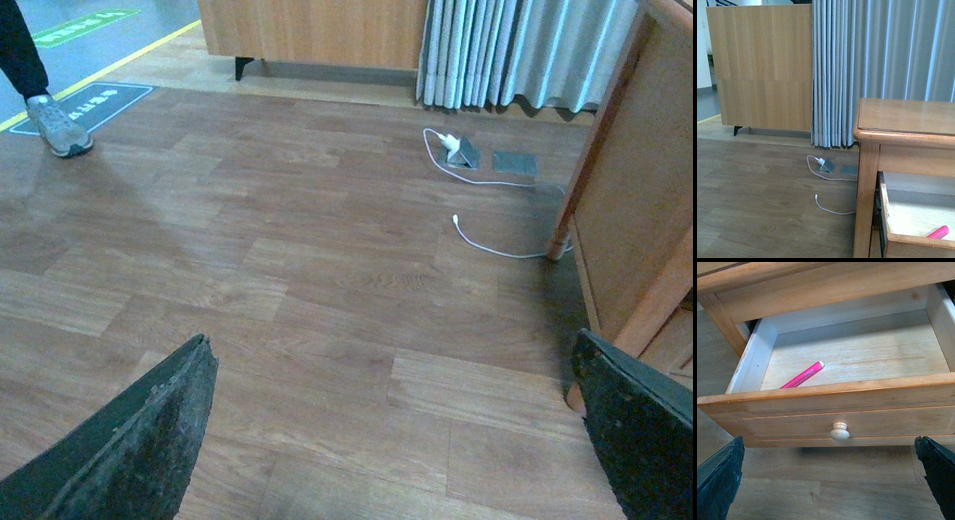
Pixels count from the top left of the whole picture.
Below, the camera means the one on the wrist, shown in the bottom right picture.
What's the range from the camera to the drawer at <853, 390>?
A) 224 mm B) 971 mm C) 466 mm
A)
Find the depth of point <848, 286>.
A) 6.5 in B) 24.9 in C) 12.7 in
C)
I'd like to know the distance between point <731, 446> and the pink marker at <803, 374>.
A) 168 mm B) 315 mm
B)
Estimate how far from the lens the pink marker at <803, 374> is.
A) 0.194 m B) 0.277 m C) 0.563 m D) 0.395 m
D)
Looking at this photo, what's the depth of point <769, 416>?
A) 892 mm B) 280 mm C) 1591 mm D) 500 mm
B)
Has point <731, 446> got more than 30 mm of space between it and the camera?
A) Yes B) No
A)
